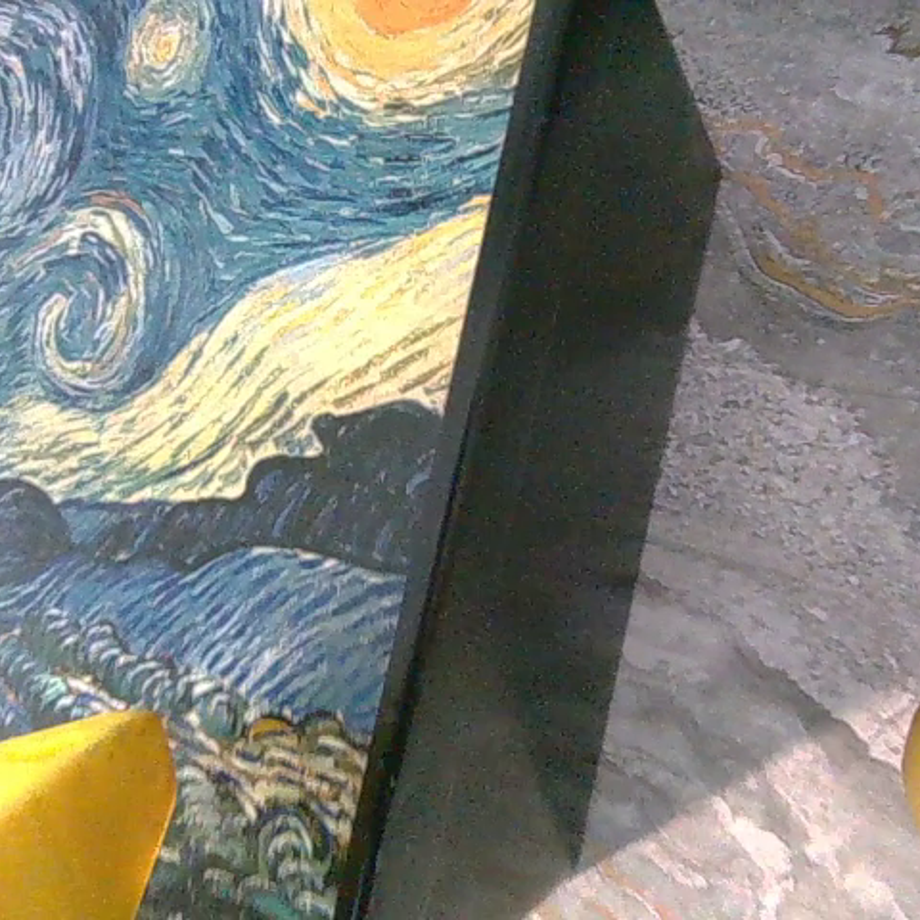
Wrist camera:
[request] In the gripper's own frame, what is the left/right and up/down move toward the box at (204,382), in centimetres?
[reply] Left by 5 cm, then up by 4 cm
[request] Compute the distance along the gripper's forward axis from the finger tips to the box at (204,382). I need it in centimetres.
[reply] 3 cm
